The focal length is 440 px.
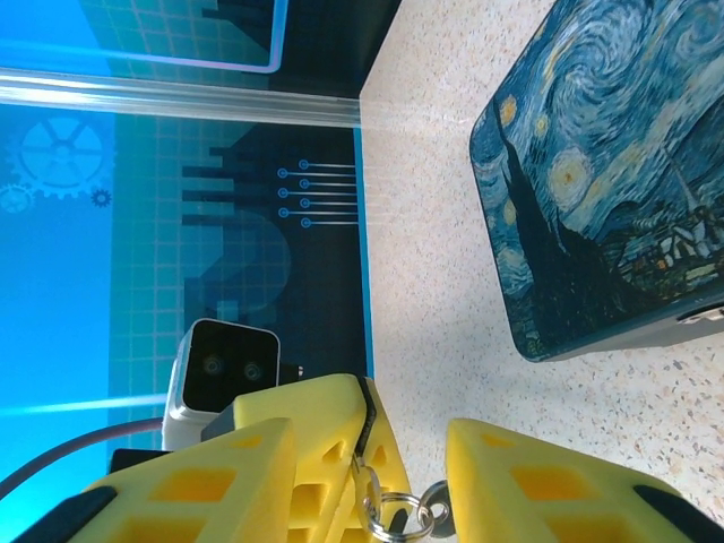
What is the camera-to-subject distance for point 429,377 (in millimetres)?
486

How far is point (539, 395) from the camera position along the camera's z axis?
0.303 m

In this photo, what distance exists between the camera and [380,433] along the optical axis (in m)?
0.114

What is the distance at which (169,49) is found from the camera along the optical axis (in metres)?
0.656

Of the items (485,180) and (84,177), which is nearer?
(485,180)

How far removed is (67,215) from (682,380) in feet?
2.633

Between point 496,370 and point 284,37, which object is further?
point 284,37

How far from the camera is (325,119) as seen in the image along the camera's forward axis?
2.641 feet

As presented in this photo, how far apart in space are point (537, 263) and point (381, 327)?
482 millimetres

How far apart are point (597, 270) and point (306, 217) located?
2.211ft

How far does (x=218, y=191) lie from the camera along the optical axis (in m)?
0.761

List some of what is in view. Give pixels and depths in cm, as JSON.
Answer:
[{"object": "Starry Night box", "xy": [611, 192], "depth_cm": 14.8}]

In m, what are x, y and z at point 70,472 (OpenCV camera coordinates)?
(-0.431, 0.289, 0.644)

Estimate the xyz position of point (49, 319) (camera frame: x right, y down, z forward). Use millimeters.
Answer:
(-479, 66, 667)

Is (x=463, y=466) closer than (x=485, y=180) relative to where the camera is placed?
Yes

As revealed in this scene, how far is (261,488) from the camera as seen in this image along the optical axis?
0.227ft

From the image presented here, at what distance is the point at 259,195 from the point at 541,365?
1.971ft

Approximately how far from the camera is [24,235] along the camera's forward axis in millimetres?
676
